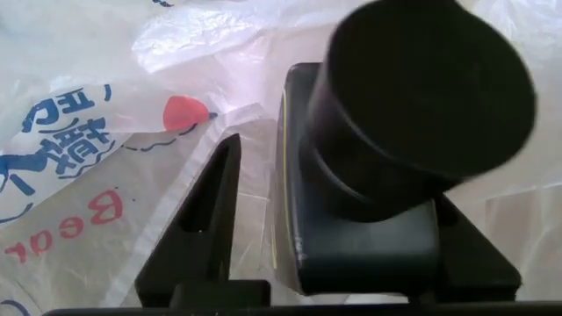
Report the depth value at the surface at [73, 211]. I need it in centimeters. Digits only.
Answer:
14.4
How much distance lies between the surface at [73, 211] and the surface at [29, 249], point to point? I need it in centimeters. Digits only.
Answer:
2.4
Distance of the surface at [184, 247] from camera < 10 cm? Reply YES or NO.
Answer:
YES
Let me know the depth of the surface at [265, 255]. I need it in centimeters. Digits only.
Answer:
14.9
